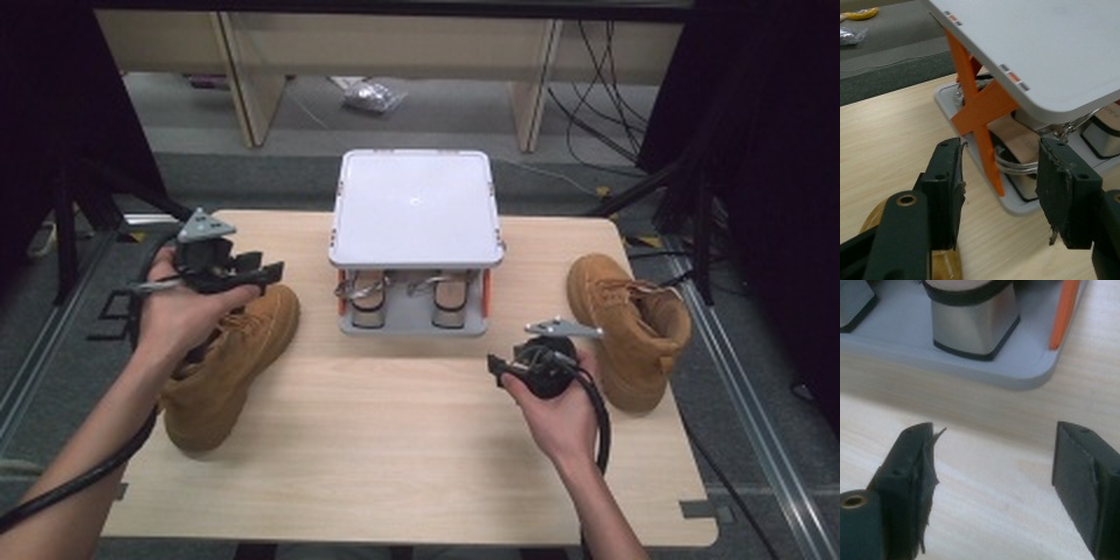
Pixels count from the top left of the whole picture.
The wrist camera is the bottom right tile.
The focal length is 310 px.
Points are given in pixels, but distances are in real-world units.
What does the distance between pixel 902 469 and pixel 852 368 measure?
0.199 meters

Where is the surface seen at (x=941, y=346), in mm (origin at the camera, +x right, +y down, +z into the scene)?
(-28, -52, 224)

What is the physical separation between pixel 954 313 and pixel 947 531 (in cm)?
12.9

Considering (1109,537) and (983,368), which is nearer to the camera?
(1109,537)

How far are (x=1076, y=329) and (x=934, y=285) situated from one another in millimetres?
111

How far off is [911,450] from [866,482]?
0.401ft

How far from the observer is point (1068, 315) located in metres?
0.204

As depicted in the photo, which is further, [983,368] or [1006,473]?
[983,368]

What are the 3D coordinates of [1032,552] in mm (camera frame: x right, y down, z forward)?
(26, 66, 157)

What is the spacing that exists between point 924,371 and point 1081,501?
0.572 ft

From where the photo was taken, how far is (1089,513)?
80 mm

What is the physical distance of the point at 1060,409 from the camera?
0.658ft

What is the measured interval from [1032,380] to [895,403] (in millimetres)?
96

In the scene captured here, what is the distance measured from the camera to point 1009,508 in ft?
0.560

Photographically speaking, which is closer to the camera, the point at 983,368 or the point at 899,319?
the point at 983,368

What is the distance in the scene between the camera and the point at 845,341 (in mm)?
249

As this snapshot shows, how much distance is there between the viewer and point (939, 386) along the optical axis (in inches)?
8.81

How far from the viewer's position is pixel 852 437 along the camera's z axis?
20.9 cm

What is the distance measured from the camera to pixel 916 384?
0.747ft

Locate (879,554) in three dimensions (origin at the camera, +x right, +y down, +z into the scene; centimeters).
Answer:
(-1.7, 2.3, 5.2)

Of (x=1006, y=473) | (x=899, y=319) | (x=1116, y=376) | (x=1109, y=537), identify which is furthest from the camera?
(x=899, y=319)

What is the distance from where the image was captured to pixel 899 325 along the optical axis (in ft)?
0.826

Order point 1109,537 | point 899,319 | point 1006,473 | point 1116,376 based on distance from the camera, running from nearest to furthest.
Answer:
point 1109,537 → point 1006,473 → point 1116,376 → point 899,319
